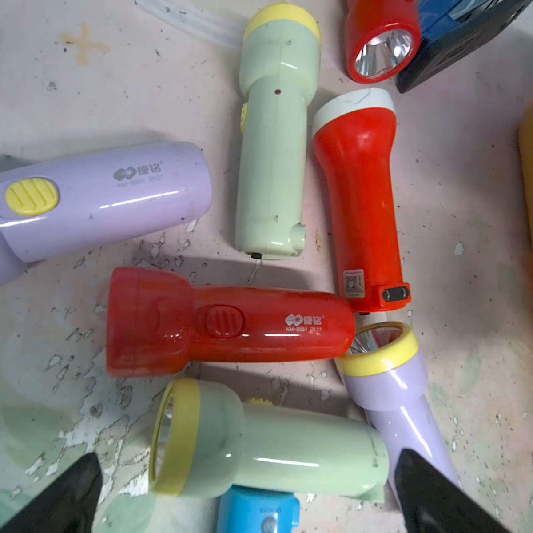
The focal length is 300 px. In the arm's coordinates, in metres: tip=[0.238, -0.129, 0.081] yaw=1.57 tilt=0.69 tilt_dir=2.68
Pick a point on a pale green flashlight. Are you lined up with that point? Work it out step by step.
Pale green flashlight: pixel (268, 447)
Where the gripper would land if it went straight down: (222, 425)
Error right in the picture: about 0.024 m
Error up in the picture: about -0.013 m
Picture right, in the arm's axes = (cos(yaw), sin(yaw)) = (cos(1.57), sin(1.57)) = (0.001, 1.000)
Picture up, in the arm's axes = (-sin(yaw), cos(yaw)) = (-1.000, 0.001)
Move = error right * picture right + error up * picture up = 0.024 * (0.001, 1.000) + (-0.013) * (-1.000, 0.001) = (0.013, 0.024) m
Target = tip + move = (0.238, -0.129) + (0.013, 0.024) = (0.251, -0.105) m
Length of the move = sqrt(0.013^2 + 0.024^2) = 0.027 m
Lined up (within 0.02 m)? 0.027 >= 0.02, so no
